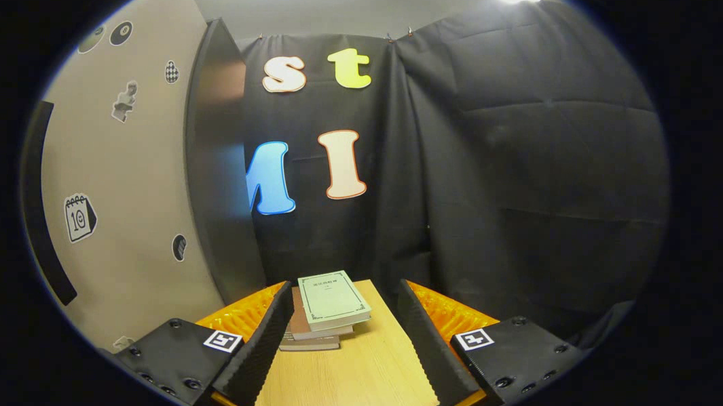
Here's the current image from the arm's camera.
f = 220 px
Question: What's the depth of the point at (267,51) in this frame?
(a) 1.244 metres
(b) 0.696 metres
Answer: b

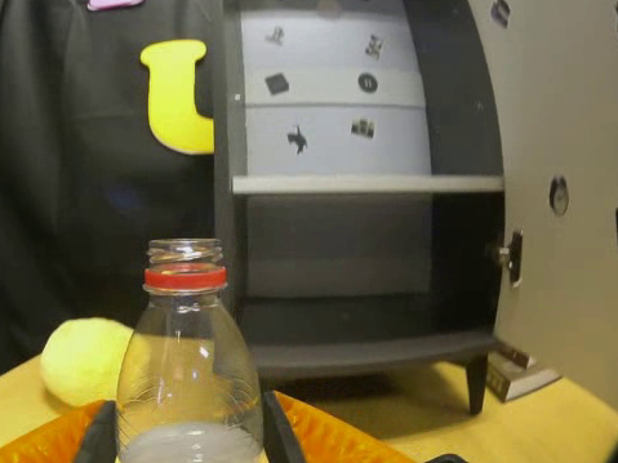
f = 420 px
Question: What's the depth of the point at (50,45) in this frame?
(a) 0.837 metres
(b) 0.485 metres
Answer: a

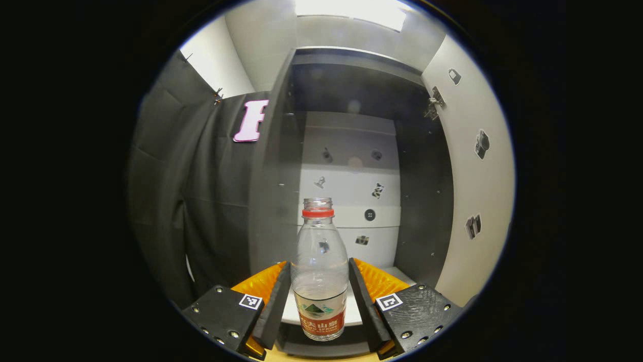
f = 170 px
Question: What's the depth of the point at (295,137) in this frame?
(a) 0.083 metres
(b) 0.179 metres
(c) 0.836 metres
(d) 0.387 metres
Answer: d

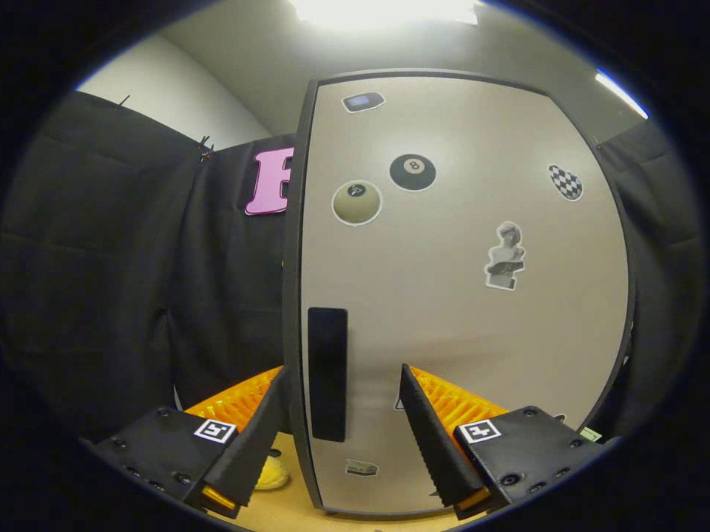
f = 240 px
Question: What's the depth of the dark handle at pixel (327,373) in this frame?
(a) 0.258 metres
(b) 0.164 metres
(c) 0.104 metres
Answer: b

